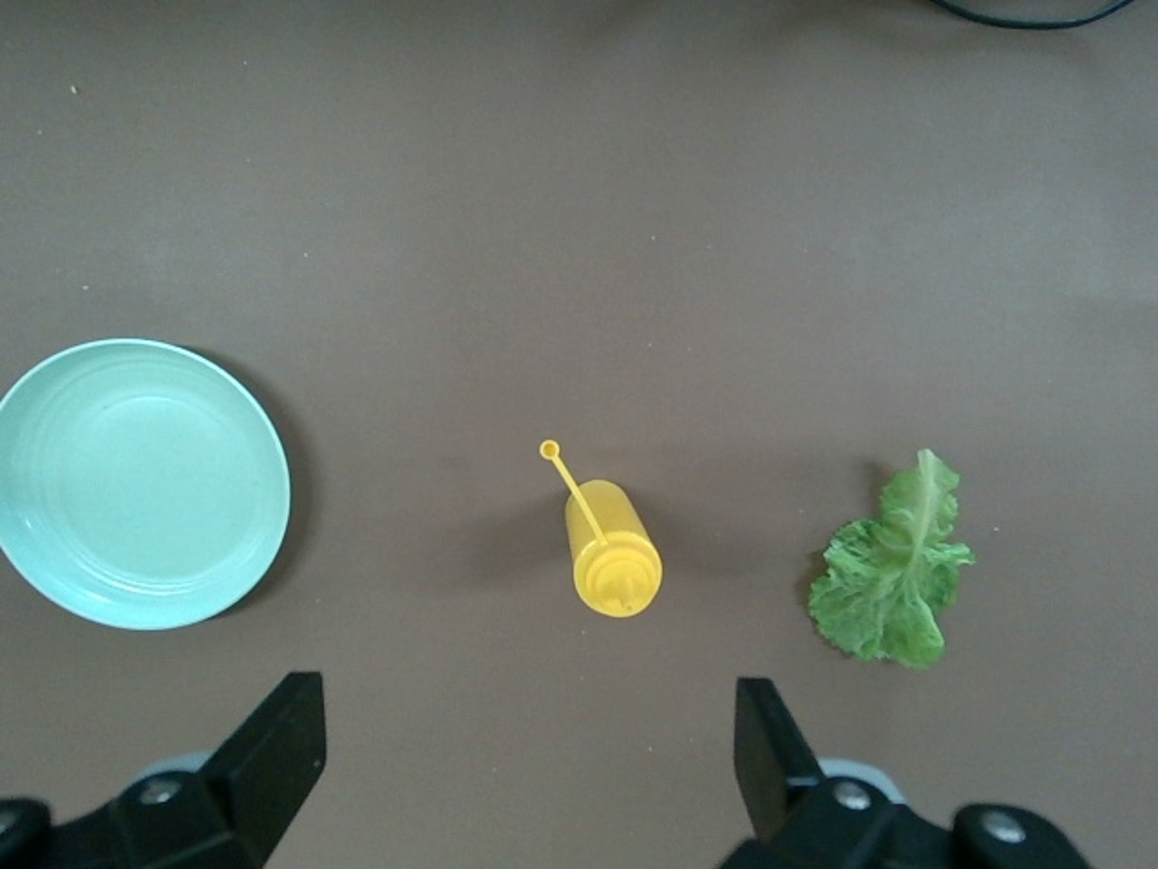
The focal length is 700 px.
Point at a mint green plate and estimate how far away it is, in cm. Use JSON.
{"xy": [147, 475], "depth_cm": 48.4}
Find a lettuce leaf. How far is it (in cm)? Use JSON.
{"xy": [894, 565], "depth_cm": 51.2}
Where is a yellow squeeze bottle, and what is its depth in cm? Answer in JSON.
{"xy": [617, 562], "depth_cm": 36.3}
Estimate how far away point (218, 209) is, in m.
0.467
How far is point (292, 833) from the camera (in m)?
0.534
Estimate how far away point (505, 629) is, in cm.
52.1
